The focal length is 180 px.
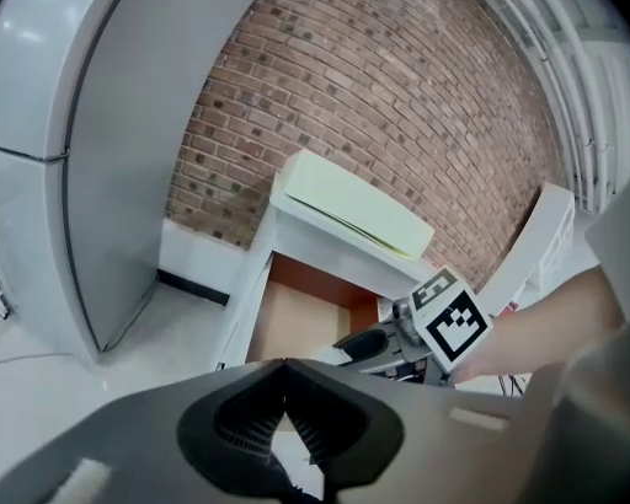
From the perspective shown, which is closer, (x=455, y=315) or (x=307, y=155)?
(x=455, y=315)

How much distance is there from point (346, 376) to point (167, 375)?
0.815 m

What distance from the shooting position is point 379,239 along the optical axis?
0.278m

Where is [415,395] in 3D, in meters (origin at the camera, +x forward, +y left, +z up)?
(0.052, -0.038, -0.049)

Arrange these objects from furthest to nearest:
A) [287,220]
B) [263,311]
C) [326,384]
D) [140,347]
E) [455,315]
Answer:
[140,347]
[263,311]
[287,220]
[455,315]
[326,384]

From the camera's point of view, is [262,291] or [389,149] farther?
[389,149]

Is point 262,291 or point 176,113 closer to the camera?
point 262,291

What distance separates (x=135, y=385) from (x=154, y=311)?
35.9cm

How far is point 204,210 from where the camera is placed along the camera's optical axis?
743 millimetres

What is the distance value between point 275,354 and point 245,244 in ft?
2.101

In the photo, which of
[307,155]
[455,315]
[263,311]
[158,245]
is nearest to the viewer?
[455,315]

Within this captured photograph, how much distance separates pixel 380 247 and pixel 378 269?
0.079 metres

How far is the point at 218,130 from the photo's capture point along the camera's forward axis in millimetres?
613

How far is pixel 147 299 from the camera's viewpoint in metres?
0.646

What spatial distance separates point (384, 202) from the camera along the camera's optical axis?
0.827 feet

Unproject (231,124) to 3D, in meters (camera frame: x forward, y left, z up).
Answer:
(0.616, 0.306, 0.512)

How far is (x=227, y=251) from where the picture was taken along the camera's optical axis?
2.717 ft

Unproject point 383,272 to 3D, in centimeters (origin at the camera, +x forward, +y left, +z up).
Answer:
(34.0, -12.7, -3.6)

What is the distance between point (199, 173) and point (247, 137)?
0.253 meters

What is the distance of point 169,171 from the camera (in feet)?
1.808

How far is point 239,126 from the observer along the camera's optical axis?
625mm

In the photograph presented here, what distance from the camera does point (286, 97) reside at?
0.613m

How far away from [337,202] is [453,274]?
157mm
